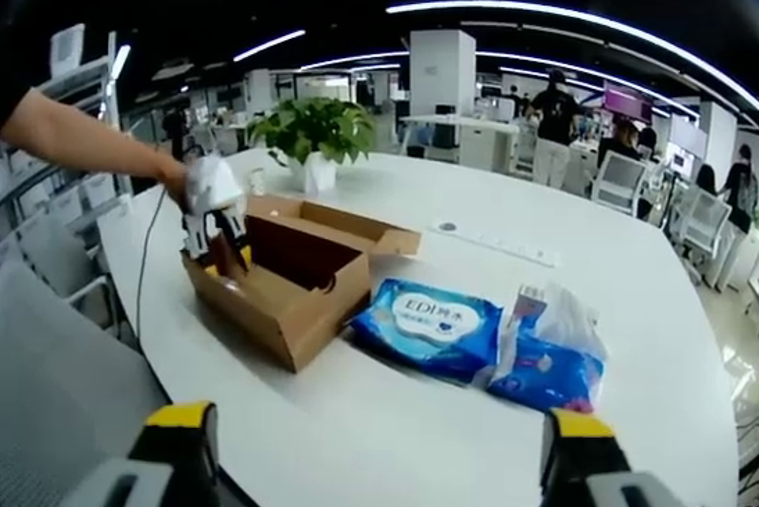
**If the potted plant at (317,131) gets picked up only if it is not farther from the camera than the blue pack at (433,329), does the potted plant get picked up?**
no

**With y measured upward from the image's bottom edge, is the y of the blue pack greater than the y of the potted plant?**
no

**Would shifting the blue pack a little to the left in the picture bring it closer to the potted plant there?**
yes

**The arm must reach the potted plant, starting from the blue pack; which direction across the image is that, left or right?**
left

**Suppose the potted plant and the blue pack were aligned directly in front of the lens, one behind the other. Which would hide the other, the blue pack or the potted plant?**
the blue pack

**Counting pixel rows from the top of the image, which of the blue pack or the potted plant has the higher row index?**
the blue pack

